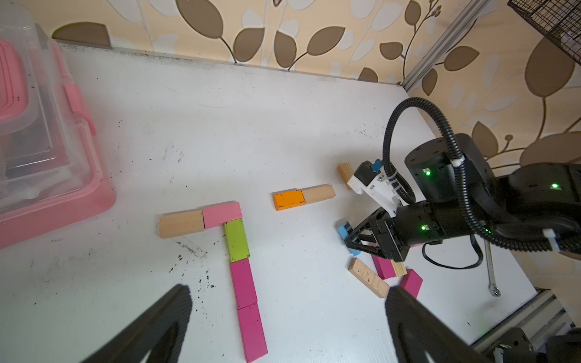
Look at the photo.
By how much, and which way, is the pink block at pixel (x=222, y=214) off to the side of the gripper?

Left 11.0 centimeters

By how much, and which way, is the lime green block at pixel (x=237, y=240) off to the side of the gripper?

Left 8.3 centimeters

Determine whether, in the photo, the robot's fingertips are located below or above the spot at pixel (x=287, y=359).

Above

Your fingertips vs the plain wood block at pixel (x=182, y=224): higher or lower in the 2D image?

Lower

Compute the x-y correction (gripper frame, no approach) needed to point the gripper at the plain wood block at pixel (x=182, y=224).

Left 16.3 centimeters and down 10.5 centimeters

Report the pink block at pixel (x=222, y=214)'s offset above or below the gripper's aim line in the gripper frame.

Down 10.8 centimeters

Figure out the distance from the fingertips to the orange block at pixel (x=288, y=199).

28.8 centimeters

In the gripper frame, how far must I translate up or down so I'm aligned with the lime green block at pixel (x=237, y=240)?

Down 13.6 centimeters

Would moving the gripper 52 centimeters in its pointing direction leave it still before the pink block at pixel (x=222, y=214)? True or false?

False

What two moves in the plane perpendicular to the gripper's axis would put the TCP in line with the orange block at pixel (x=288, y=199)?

Left 0.2 centimeters and down 11.5 centimeters

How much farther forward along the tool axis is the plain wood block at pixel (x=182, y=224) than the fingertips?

18.4 centimeters

